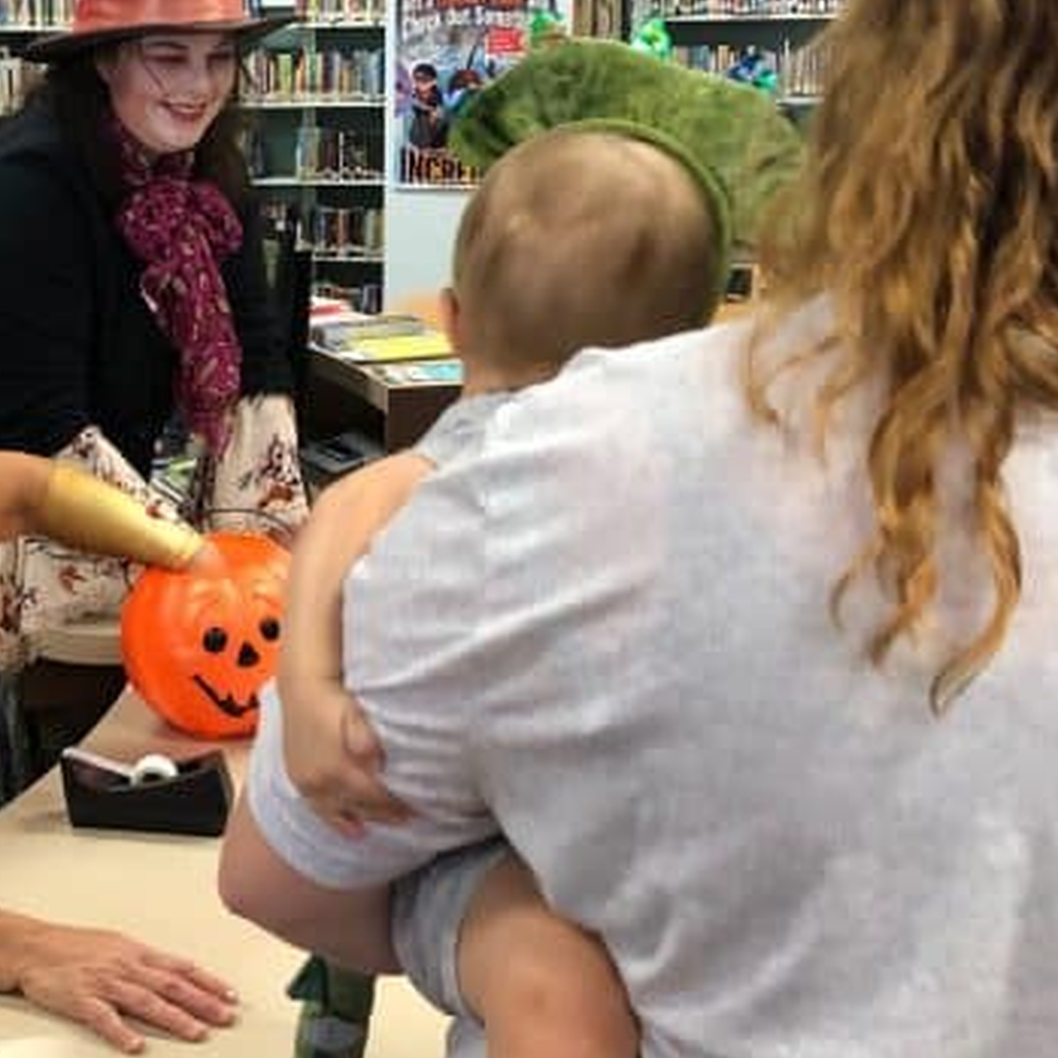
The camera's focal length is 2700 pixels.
Estimate how far from the lens the pink scarf is.
[A] 2.9 m [B] 1.7 m
Answer:
[A] 2.9 m
Distance, the pink scarf @ (186, 277) to the spot at pixel (125, 86)?
[A] 0.7 m [B] 0.2 m [C] 0.4 m
Answer:
[B] 0.2 m
Depth-wise, which is further back, the spot at pixel (125, 86) or the spot at pixel (923, 650)?
[A] the spot at pixel (125, 86) [B] the spot at pixel (923, 650)
Answer:
[A] the spot at pixel (125, 86)
Estimate the distance from the camera to the spot at pixel (1011, 971).
[A] 2.7 m [B] 1.3 m [C] 0.6 m
Answer:
[B] 1.3 m
what is distance of the spot at pixel (956, 789) to the camera
[A] 3.3 m [B] 1.3 m [C] 2.1 m [D] 5.4 m
Answer:
[B] 1.3 m
